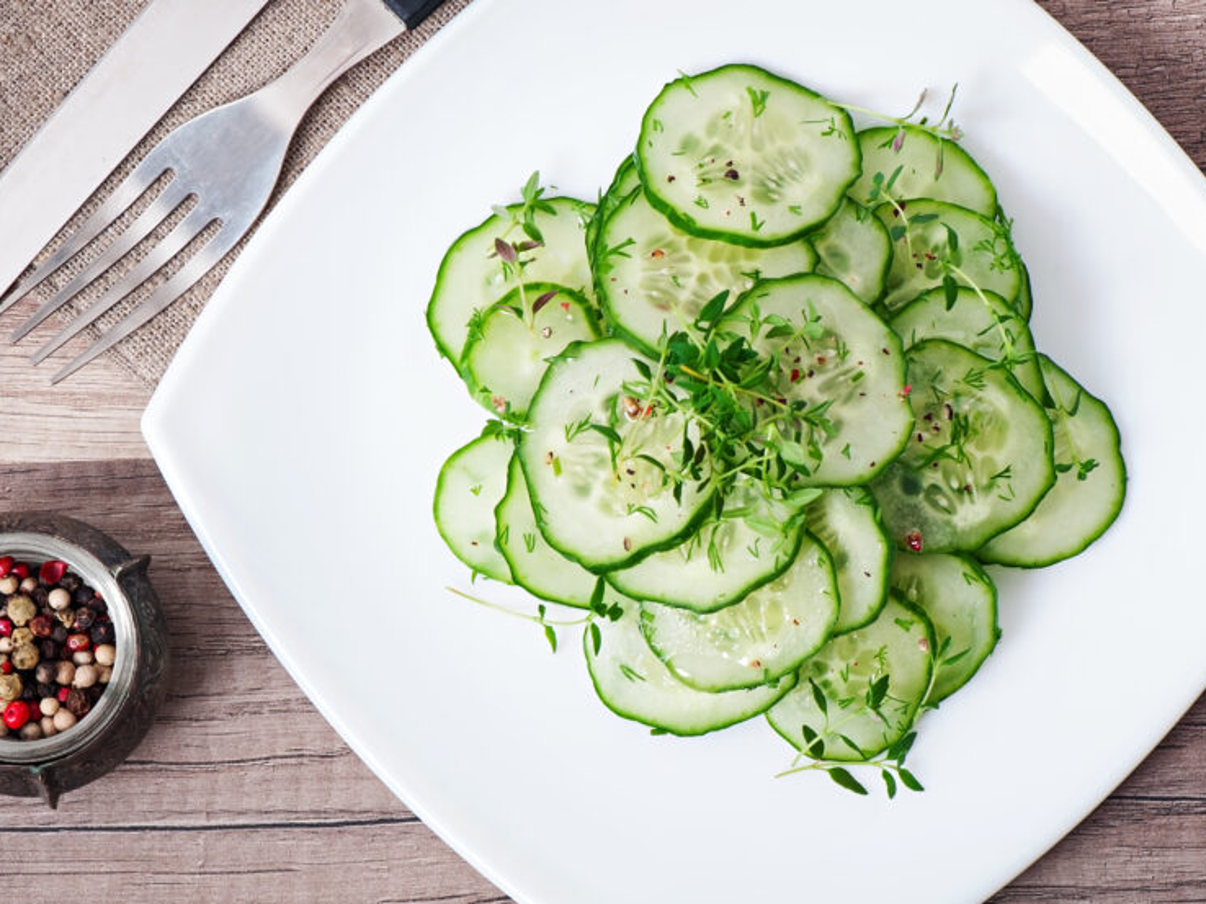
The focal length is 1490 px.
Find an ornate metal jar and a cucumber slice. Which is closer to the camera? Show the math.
Ornate metal jar: pixel (111, 705), depth ≈ 32.7 cm
Cucumber slice: pixel (602, 474), depth ≈ 29.6 cm
Depths: 29.6 < 32.7
Closer to the camera: cucumber slice
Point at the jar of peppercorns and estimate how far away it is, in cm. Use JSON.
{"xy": [33, 654], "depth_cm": 32.9}
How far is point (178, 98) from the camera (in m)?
0.351
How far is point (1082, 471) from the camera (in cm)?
31.7
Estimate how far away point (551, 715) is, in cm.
33.8
